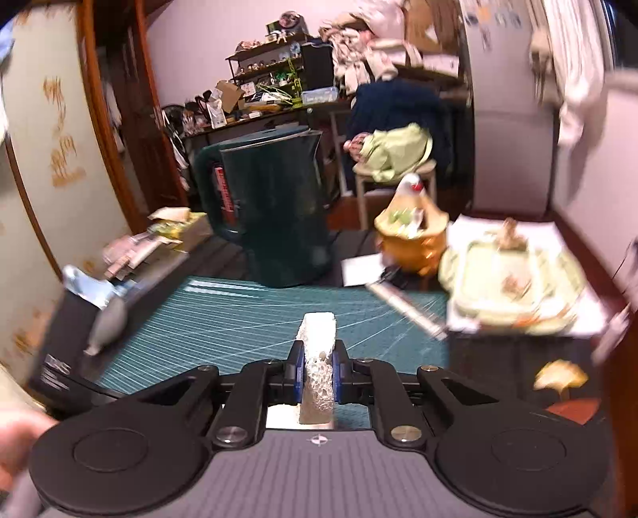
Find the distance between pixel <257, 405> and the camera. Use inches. approximately 2.6 in
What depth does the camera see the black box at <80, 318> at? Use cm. approximately 14.5 cm
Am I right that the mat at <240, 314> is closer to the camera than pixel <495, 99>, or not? yes
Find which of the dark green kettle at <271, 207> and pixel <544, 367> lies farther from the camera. the dark green kettle at <271, 207>
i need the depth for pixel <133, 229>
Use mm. approximately 1762 mm
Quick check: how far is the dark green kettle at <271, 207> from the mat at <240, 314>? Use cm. approximately 16.2 cm
